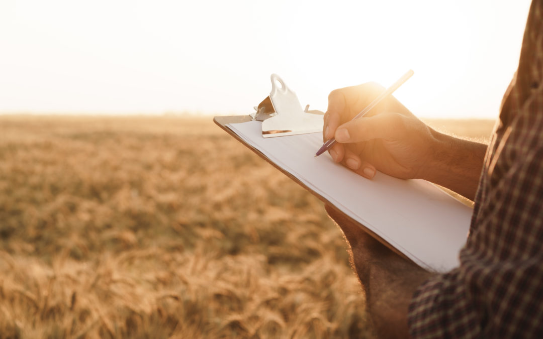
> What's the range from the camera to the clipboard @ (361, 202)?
43.2 cm or so.
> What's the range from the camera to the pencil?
50.8 cm or so.
